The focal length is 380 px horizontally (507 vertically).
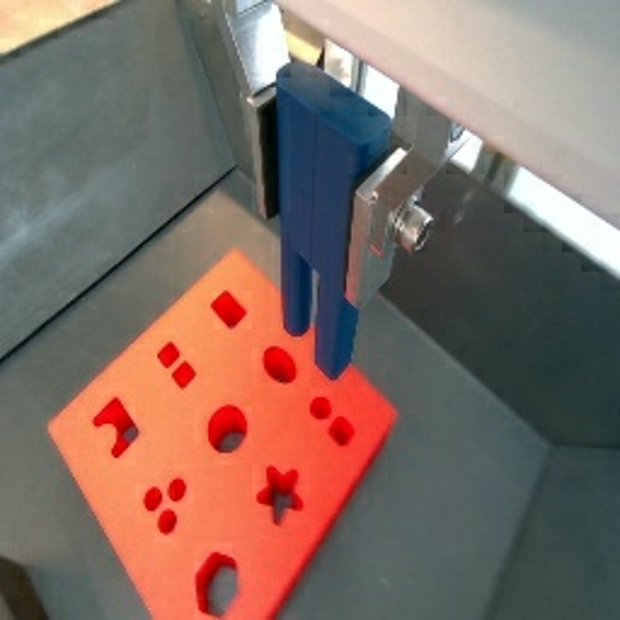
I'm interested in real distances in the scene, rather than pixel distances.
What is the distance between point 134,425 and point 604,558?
423 mm

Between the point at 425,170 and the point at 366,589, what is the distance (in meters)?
0.318

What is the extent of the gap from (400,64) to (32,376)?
475 millimetres

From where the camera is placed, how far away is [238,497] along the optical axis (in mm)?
319

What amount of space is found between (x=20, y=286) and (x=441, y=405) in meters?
0.487

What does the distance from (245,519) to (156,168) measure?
37.1cm

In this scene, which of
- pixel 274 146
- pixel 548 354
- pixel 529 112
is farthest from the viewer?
pixel 548 354

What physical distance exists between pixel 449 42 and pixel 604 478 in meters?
0.402

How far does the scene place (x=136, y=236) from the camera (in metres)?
0.495

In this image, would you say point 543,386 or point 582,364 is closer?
point 582,364

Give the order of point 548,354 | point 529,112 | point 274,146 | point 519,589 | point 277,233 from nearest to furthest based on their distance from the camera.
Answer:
1. point 529,112
2. point 274,146
3. point 519,589
4. point 548,354
5. point 277,233

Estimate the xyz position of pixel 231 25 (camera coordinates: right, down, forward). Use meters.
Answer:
(-0.022, -0.067, 0.117)

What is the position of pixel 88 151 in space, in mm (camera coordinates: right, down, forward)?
(-267, -148, 466)

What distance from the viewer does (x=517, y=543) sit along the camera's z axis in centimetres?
35.4

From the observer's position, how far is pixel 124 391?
35.8 cm

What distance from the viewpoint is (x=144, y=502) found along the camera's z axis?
1.035ft

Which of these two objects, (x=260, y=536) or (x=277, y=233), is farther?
(x=277, y=233)

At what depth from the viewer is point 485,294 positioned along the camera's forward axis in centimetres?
38.5

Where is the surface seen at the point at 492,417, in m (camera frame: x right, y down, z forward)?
(0.209, 0.089, 0.412)

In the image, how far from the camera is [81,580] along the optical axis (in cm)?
33.2

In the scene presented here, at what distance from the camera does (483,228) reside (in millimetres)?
365

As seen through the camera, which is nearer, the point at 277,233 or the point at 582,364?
the point at 582,364

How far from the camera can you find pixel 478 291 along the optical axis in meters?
0.390
